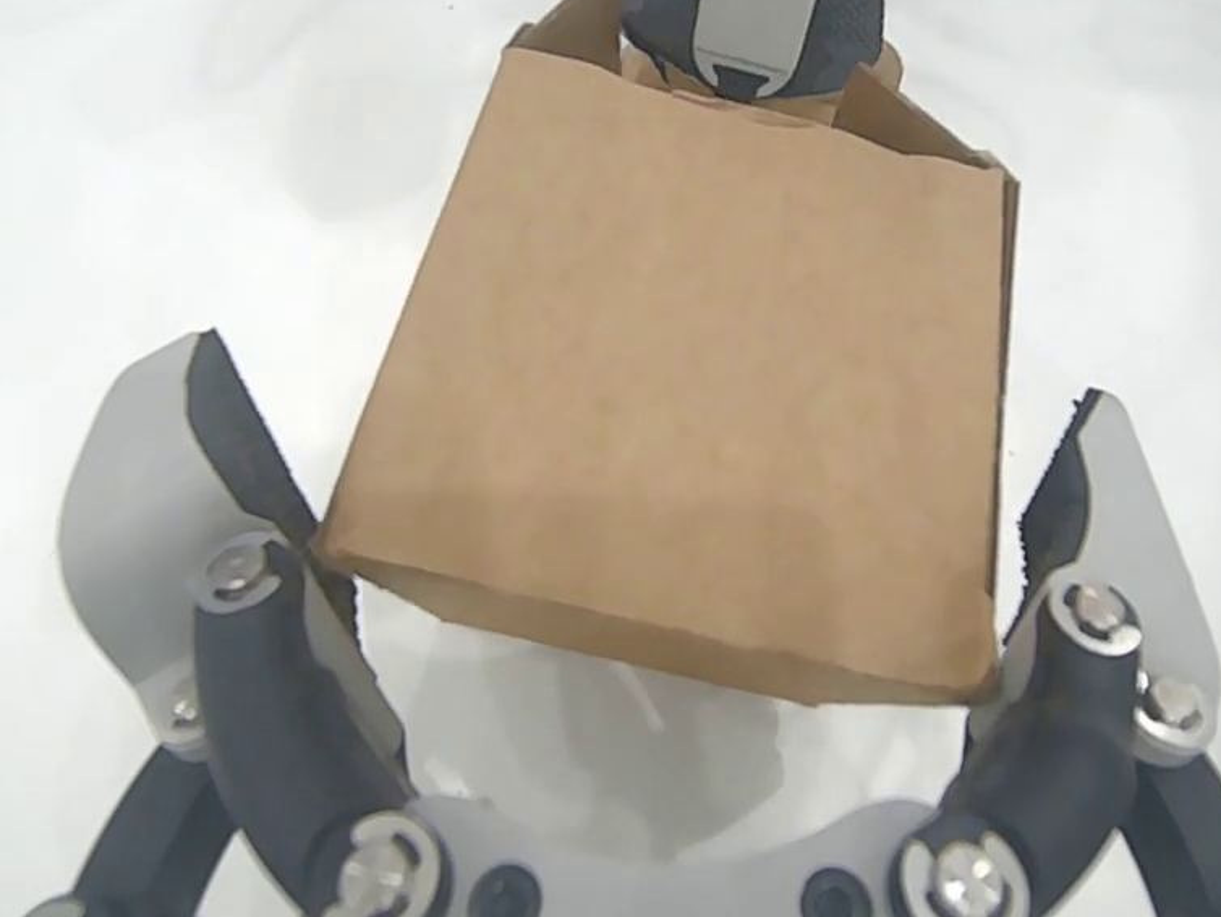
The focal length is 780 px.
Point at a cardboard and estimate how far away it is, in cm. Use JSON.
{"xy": [693, 379], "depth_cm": 10.3}
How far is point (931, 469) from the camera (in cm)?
10.2
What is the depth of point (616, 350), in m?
0.10
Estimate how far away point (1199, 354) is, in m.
0.21
